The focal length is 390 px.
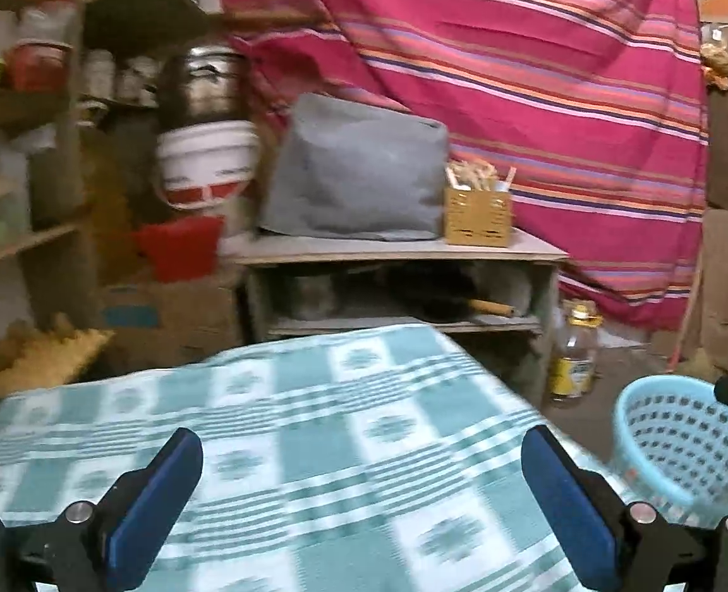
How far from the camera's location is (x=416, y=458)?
34.0 cm

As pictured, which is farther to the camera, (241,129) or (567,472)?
(241,129)

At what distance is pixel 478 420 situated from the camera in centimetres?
38.3

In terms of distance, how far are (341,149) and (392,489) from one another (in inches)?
30.48

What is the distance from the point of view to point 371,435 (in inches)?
14.88

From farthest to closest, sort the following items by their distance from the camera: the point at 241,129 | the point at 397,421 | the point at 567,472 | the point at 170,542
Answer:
the point at 241,129, the point at 397,421, the point at 170,542, the point at 567,472

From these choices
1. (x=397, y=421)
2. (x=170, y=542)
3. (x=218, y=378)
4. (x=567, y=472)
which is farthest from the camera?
(x=218, y=378)

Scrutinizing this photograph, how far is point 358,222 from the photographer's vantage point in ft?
3.101

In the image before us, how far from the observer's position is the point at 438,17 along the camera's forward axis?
0.984 metres

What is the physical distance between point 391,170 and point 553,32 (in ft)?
2.698

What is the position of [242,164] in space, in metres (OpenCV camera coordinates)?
(-0.332, -0.367, 0.998)

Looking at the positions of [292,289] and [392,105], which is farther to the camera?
[392,105]

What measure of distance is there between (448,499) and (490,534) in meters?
0.050

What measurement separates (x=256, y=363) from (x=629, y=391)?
47.7 centimetres

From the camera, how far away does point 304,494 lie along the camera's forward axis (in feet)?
0.986

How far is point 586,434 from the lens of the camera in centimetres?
100.7

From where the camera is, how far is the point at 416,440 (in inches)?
14.41

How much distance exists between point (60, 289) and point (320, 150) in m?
0.715

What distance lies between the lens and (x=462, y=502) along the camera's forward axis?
0.283m

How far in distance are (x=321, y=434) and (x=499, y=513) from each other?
196 mm

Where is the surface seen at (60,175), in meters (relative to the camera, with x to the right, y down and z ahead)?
(-0.667, -0.281, 0.640)

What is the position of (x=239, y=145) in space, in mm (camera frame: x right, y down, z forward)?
(-335, -415, 973)

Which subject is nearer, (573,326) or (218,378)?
(218,378)
